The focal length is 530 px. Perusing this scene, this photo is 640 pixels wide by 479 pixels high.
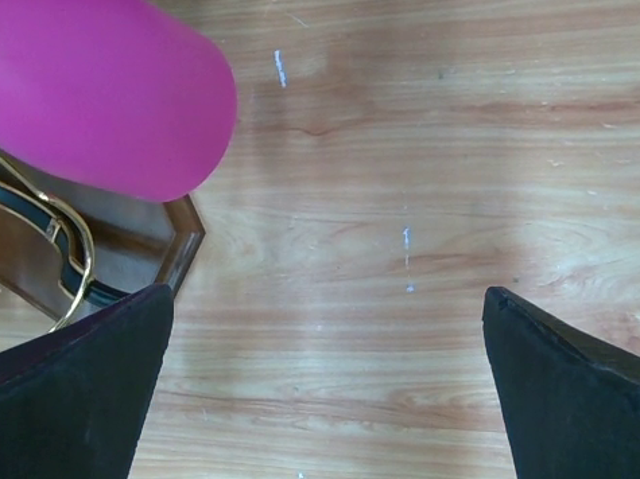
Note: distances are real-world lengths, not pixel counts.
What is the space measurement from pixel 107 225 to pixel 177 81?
0.22m

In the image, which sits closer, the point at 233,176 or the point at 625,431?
the point at 625,431

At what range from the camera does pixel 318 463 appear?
1.152 ft

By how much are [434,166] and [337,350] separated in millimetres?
135

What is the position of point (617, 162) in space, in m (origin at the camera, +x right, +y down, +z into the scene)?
(0.175, -0.046, 0.297)

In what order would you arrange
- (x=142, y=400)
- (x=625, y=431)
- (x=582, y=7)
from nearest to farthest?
1. (x=625, y=431)
2. (x=142, y=400)
3. (x=582, y=7)

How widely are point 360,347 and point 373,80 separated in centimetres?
17.5

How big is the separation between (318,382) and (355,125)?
17.2cm

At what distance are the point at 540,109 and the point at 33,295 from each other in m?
0.38

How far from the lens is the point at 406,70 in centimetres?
33.2

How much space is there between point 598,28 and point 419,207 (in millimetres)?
150

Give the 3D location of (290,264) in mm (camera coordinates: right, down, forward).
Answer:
(-19, 17, 356)

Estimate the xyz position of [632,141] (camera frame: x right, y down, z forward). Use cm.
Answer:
(18.3, -5.7, 29.4)

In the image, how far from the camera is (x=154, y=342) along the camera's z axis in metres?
0.14

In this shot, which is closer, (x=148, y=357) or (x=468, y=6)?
(x=148, y=357)

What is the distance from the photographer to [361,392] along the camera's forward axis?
343 mm

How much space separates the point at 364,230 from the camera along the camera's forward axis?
0.34m

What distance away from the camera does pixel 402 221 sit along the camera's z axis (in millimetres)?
334

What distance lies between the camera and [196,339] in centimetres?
37.6

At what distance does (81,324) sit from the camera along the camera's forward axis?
0.11 metres

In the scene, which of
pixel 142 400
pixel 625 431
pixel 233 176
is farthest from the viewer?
pixel 233 176

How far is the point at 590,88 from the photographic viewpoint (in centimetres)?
30.0

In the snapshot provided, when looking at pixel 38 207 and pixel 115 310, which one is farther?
pixel 38 207
